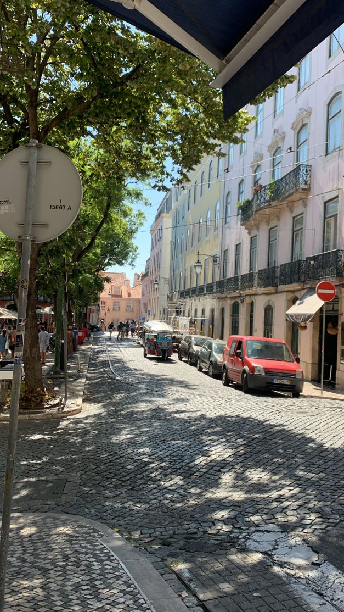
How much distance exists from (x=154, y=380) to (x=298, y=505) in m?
11.7

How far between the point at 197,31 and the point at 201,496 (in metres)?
4.39

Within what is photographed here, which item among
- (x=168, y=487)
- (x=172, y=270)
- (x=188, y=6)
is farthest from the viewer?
(x=172, y=270)

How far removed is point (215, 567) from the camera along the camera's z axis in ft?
12.2

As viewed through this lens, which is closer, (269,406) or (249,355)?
(269,406)

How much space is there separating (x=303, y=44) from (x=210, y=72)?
8.54 metres

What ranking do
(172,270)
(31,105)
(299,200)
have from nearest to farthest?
(31,105)
(299,200)
(172,270)

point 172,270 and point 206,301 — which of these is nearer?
point 206,301

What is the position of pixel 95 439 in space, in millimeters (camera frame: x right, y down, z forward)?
(-1245, 2155, 8036)

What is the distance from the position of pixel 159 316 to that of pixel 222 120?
55.4 meters

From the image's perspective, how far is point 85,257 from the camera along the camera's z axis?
90.7 feet

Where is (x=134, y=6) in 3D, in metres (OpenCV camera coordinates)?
(-0.23, -1.84, 3.03)

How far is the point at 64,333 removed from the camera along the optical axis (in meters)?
11.1

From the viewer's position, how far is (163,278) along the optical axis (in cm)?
6440

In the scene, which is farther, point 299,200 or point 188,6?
point 299,200

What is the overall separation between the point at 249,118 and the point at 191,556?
11052 millimetres

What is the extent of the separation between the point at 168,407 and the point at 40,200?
27.6 feet

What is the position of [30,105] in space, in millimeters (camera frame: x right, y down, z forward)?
(-2945, -4188, 10291)

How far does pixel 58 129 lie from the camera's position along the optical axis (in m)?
12.1

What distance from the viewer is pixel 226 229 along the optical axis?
112ft

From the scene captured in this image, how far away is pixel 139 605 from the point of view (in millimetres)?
3011

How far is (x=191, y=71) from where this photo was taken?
30.9 ft

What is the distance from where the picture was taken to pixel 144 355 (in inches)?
1104
